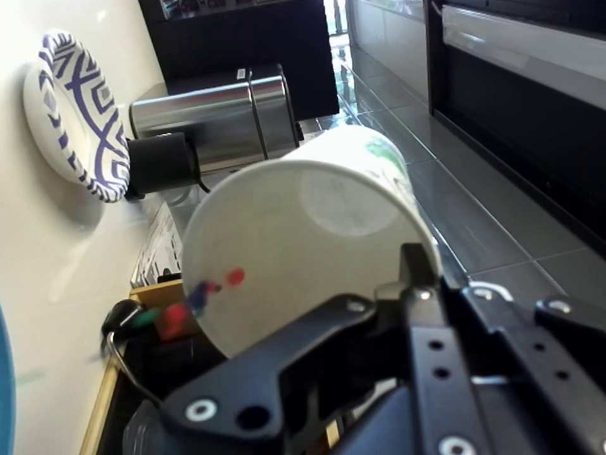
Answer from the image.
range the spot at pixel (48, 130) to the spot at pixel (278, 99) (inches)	12.5
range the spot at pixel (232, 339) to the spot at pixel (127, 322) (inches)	11.4
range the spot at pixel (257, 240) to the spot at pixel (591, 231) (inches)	24.5
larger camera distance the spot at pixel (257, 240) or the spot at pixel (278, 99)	spot at pixel (278, 99)
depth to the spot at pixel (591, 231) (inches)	25.1
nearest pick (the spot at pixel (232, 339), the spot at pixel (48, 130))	spot at pixel (232, 339)
